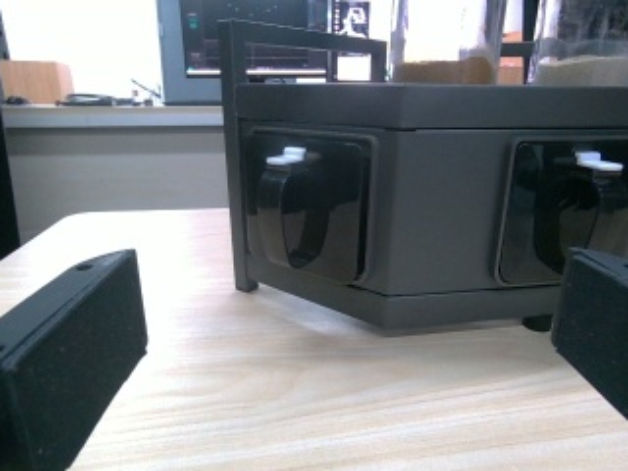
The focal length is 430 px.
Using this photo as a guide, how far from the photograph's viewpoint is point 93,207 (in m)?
1.502

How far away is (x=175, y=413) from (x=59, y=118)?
151.6 centimetres

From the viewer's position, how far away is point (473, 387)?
0.194 metres

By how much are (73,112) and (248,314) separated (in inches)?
56.41

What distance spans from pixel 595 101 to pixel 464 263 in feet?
0.347

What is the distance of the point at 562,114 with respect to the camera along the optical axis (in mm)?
215

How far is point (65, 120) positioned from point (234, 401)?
1.516m

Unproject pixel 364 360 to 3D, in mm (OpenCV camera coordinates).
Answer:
(25, 63, 216)

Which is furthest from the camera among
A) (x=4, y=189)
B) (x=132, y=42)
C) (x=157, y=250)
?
(x=132, y=42)

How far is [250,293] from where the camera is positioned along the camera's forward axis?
292 mm

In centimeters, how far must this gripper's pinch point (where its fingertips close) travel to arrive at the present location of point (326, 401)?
9.4

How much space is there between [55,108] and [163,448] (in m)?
1.541

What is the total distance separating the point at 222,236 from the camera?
0.421 m

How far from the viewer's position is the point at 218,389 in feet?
0.621

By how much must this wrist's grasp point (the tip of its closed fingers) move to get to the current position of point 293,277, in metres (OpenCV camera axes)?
(-0.020, 0.018, 0.146)

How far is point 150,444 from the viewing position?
156mm

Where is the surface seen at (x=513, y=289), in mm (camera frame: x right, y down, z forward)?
(109, 30, 236)

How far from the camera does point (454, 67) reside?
0.264 meters

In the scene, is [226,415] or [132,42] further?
[132,42]

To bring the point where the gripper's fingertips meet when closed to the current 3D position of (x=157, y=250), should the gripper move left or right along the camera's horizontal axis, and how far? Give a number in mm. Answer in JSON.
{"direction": "left", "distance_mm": 146}

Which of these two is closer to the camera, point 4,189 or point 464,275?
point 464,275

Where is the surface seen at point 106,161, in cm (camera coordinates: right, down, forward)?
(-72.0, -25.6, 146.5)

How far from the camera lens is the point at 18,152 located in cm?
139.7

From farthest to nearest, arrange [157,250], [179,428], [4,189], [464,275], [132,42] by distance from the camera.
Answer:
[132,42] → [4,189] → [157,250] → [464,275] → [179,428]

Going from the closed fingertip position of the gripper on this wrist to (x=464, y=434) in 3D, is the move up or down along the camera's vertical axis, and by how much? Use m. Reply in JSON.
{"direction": "down", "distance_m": 0.069}

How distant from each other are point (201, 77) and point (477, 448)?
1868 mm

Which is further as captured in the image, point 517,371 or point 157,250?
point 157,250
